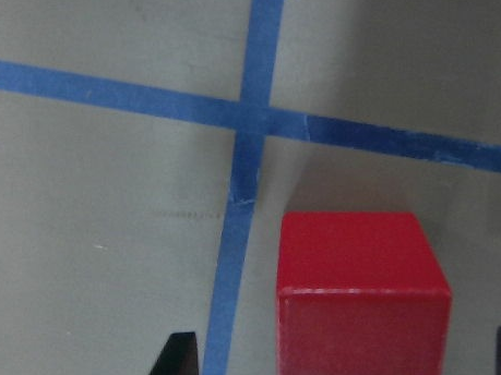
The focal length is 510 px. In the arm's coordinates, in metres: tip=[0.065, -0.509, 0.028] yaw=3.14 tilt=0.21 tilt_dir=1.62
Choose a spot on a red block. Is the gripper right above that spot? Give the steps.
Red block: at (365, 295)
Going straight down, the gripper lands at: (343, 342)
Gap right in the image: about 0.005 m
Gap up in the image: about 0.024 m
Image right, in the arm's axes = (cos(yaw), sin(yaw)) = (cos(3.14), sin(3.14)) = (-1.000, 0.002)
Image up, in the arm's axes = (-sin(yaw), cos(yaw)) = (-0.002, -1.000)
Move = gap right * image right + gap up * image up = 0.005 * (-1.000, 0.002) + 0.024 * (-0.002, -1.000) = (-0.005, -0.024) m
New position = tip + move = (0.065, -0.509) + (-0.005, -0.024) = (0.060, -0.533) m
Length of the move = sqrt((-0.005)^2 + (-0.024)^2) = 0.025 m
Lined up (within 0.02 m)? 0.025 >= 0.02, so no
